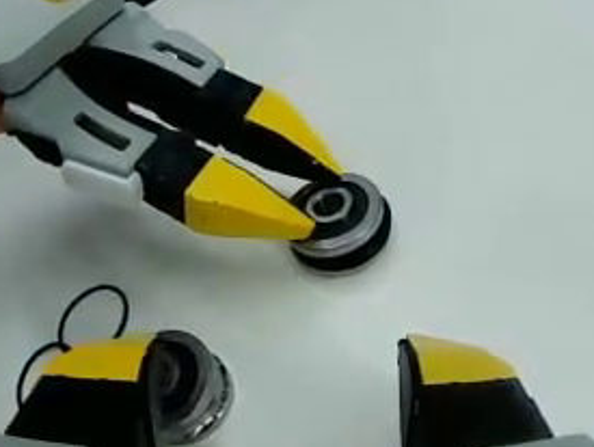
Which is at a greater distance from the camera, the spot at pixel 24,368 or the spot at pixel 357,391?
spot at pixel 24,368

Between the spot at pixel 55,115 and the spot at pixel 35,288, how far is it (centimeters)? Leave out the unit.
12.7

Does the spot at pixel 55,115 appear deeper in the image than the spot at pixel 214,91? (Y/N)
N

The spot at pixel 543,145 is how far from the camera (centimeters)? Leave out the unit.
18.8

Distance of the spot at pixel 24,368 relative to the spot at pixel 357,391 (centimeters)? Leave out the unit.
16.1

